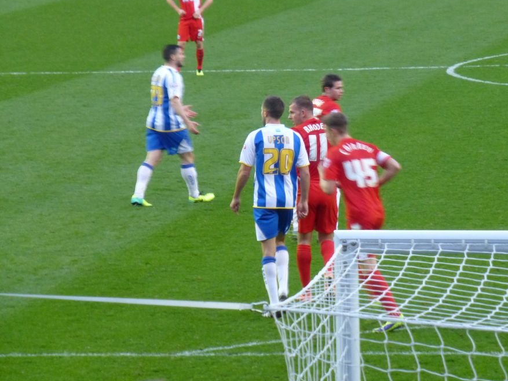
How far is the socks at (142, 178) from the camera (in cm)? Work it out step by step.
Edge pixels: (147, 163), (136, 197)
Physical size ~ 38.4 cm
Size in the image = sqrt((147 - 136)**2 + (197 - 163)**2) = 36 px
Focal length ~ 4970 px
Distance = focal length * physical size / size in the image = 4970 * 38.4 / 36 = 5301.3 cm
